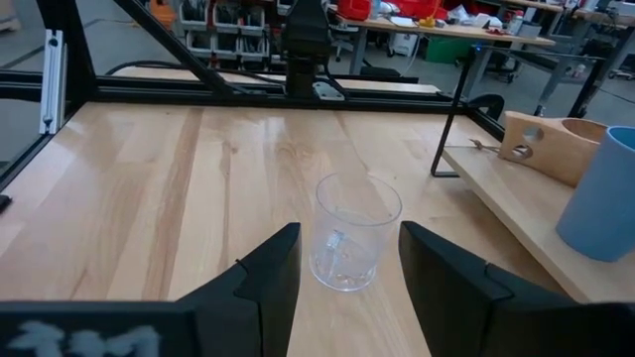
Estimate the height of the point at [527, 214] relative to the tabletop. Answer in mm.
44mm

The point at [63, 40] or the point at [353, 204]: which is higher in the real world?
The point at [63, 40]

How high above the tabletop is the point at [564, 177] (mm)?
54mm

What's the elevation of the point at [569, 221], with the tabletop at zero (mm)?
64mm

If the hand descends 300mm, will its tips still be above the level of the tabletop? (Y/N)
N

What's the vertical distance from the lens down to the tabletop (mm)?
243mm

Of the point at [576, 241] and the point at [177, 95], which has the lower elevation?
The point at [177, 95]

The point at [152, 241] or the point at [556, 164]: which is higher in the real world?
The point at [556, 164]

